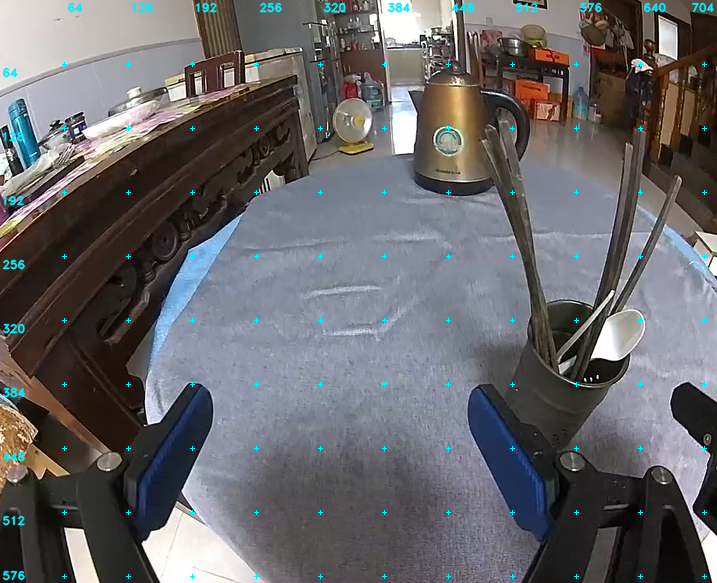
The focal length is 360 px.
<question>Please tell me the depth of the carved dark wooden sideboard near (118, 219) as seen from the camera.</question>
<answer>roughly 13.9 inches</answer>
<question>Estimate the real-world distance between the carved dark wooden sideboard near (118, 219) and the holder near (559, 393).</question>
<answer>roughly 18.6 inches</answer>
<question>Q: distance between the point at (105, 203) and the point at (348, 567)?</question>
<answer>roughly 16.9 inches</answer>
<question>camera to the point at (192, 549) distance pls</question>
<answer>roughly 27.3 inches</answer>
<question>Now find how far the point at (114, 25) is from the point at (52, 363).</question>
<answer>roughly 73.1 inches</answer>
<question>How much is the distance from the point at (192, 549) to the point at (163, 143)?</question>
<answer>roughly 37.8 inches</answer>
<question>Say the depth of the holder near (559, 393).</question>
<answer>roughly 7.7 inches</answer>
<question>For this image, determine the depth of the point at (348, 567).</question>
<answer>roughly 7.6 inches</answer>
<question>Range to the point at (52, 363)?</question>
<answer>roughly 10.0 inches</answer>
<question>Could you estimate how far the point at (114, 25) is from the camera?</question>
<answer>roughly 42.3 inches</answer>
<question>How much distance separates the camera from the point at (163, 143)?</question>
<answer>roughly 16.1 inches</answer>
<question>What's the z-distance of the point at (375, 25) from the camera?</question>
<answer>roughly 141.5 inches</answer>
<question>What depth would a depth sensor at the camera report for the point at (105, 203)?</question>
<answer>roughly 12.8 inches</answer>
